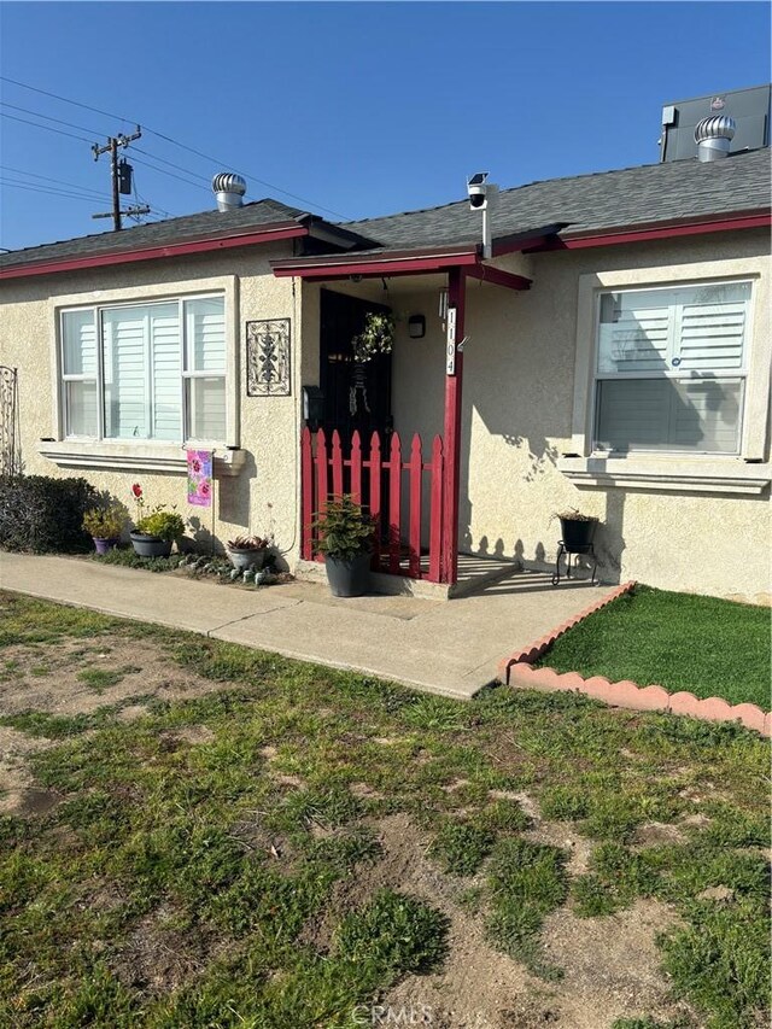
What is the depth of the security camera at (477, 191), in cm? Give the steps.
Endpoints: (478, 172), (476, 211)
Actual size ≈ 30.1 cm
Size in the image = √((478 − 476)² + (211 − 172)²) = 39 px
Focal length ≈ 770 px
Distance = focal length × actual size / size in the image = 770 × 30.1 / 39 = 594.3 cm
